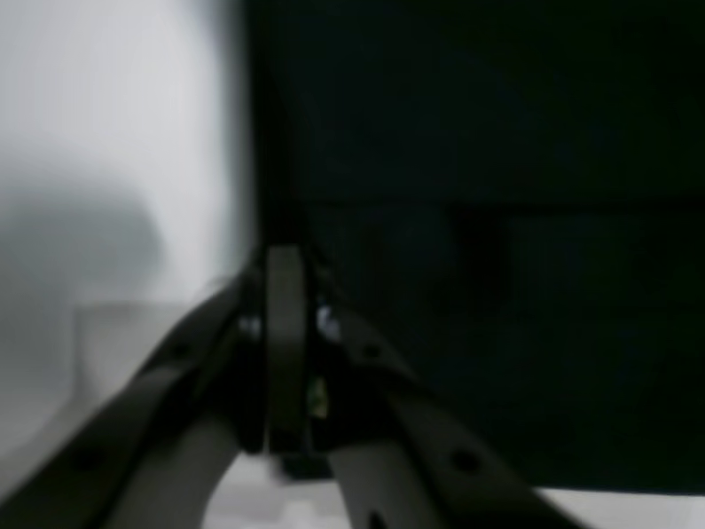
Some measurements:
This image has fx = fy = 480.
### Depth of the spot at pixel <428, 93> from the viewer?
167 millimeters

### Between the spot at pixel <611, 195> and the spot at pixel <6, 247>, what's the distance?
217 millimeters

### Depth reading at the spot at pixel <6, 247>?
165 millimeters

### Taking depth into account, what's the distance between the spot at pixel <534, 34> and the spot at pixel <492, 378>?
111 millimeters

### How far away from the viewer does the spot at pixel <492, 378> sit?
162 millimeters

### I want to know how far the spot at pixel <426, 72> is from the spot at pixel <662, 449>.
153 millimeters

